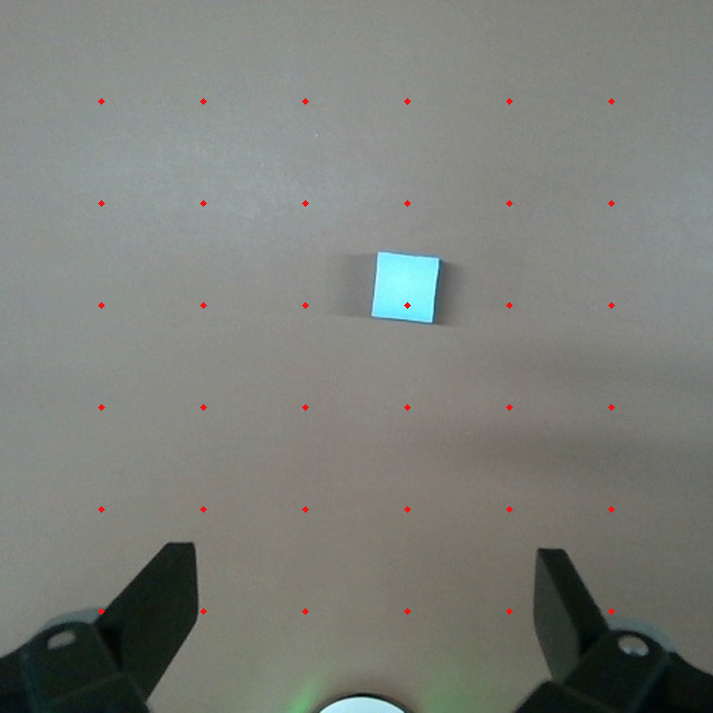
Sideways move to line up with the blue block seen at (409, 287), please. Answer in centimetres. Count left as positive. -1.6
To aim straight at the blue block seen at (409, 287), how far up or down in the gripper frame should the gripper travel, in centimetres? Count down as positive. -10.0
